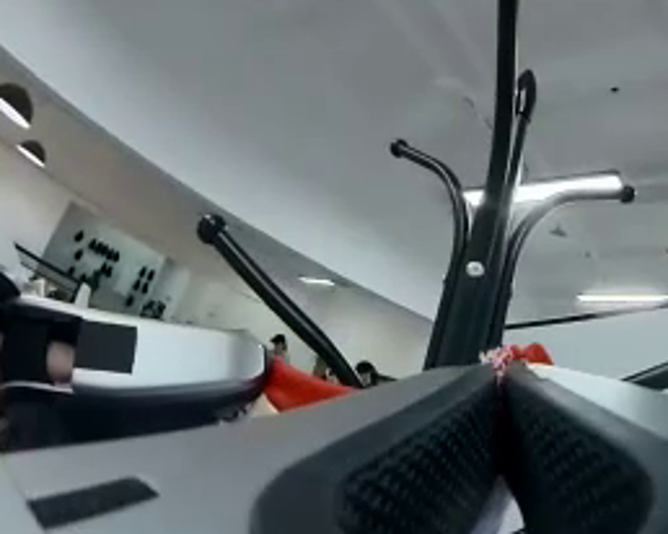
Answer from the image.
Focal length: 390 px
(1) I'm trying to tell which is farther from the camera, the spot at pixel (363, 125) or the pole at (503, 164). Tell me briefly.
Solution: Looks like the spot at pixel (363, 125).
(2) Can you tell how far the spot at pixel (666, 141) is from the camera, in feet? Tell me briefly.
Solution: Roughly 7.1ft.
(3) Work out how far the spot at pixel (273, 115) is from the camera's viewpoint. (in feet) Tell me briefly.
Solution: Somewhere near 10.8ft.
